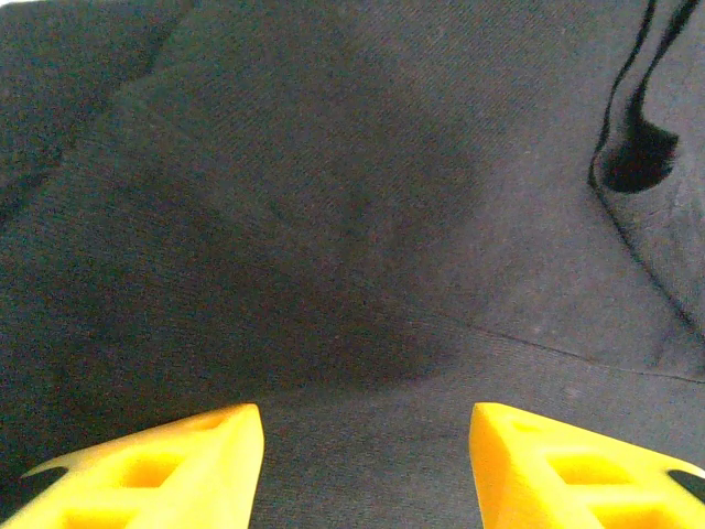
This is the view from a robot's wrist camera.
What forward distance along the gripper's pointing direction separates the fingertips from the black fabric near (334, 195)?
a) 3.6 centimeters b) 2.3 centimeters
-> b)
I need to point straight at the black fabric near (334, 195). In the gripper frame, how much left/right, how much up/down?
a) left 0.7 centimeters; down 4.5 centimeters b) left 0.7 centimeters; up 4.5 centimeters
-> b)
